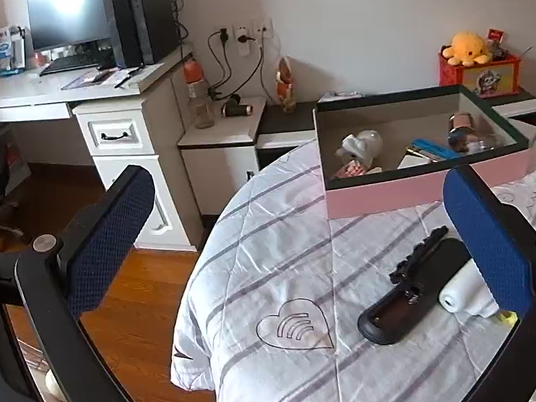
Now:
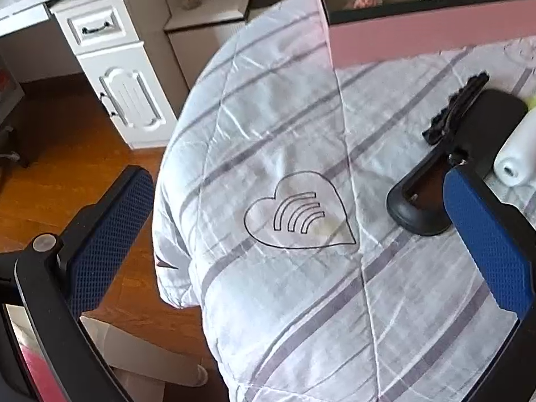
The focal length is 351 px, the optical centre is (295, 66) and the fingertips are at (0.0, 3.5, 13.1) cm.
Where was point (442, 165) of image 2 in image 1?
[400, 298]
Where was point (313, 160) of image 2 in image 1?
[308, 291]
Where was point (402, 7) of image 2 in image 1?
[385, 176]
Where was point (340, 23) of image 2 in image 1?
[335, 188]
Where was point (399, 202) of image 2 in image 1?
[366, 323]
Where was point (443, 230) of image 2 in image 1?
[395, 341]
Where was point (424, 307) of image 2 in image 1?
[376, 389]
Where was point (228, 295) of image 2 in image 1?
[242, 377]
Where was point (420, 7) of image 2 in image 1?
[399, 175]
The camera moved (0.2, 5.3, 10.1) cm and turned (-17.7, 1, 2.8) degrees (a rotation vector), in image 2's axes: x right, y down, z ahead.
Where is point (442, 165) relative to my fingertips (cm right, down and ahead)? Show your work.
Same point in image 1: (400, 298)
Lens distortion: too large to triangulate
Estimated depth: about 21.1 cm
Right of the camera: about 9.7 cm
Down from the camera: about 6.5 cm
Offset = (right, down, depth) - fingertips = (9.7, 6.5, 21.1) - (0.0, 3.5, 13.1) = (9.7, 3.0, 8.0) cm
Would the fingertips close on that exact spot? no
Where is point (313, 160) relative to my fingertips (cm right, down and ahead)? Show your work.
Same point in image 1: (308, 291)
Lens distortion: too large to triangulate
Estimated depth: about 24.3 cm
Right of the camera: about 1.3 cm
Down from the camera: about 6.7 cm
Offset = (right, down, depth) - fingertips = (1.3, 6.7, 24.3) - (0.0, 3.5, 13.1) = (1.3, 3.2, 11.2) cm
Would the fingertips close on that exact spot? no
